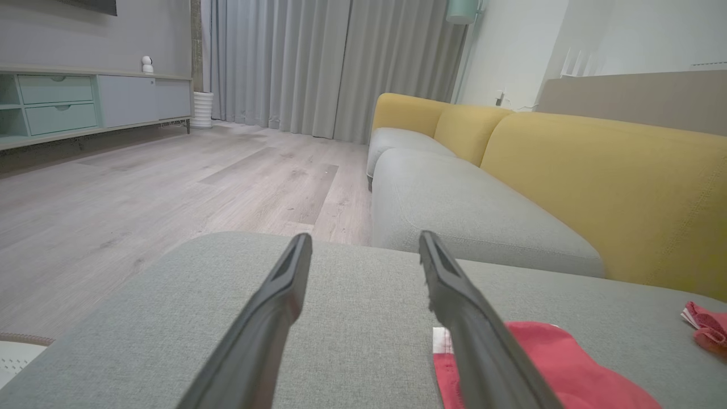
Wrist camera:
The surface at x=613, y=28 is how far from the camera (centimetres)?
138.2 cm

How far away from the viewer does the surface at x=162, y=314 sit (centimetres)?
27.5 cm

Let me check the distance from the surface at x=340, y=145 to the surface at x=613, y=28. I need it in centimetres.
256.2 cm

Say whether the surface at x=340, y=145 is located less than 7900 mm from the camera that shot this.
Yes

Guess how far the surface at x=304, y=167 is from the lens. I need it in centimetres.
223.0 cm

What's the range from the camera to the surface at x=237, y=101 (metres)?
3.559 m

